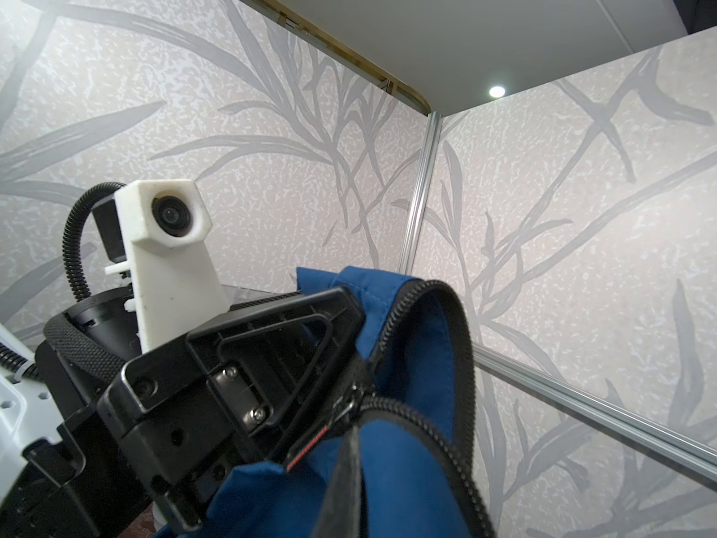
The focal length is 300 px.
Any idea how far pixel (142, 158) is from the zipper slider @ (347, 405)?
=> about 65.5 centimeters
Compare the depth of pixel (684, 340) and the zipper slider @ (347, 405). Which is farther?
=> pixel (684, 340)
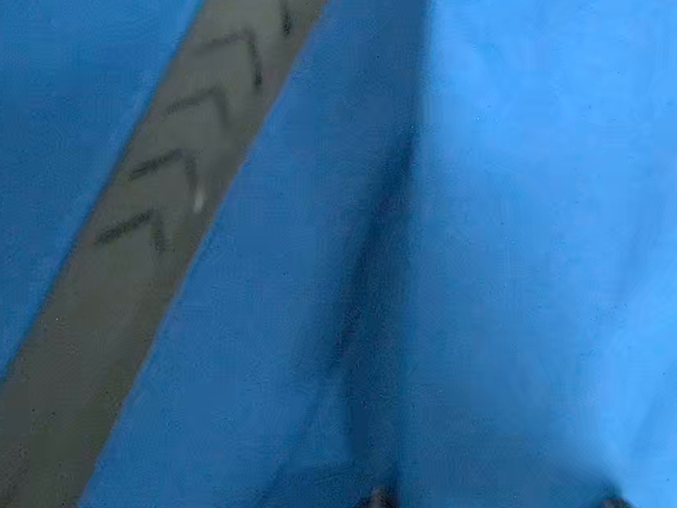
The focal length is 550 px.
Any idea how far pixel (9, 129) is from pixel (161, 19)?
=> about 2.0 centimeters
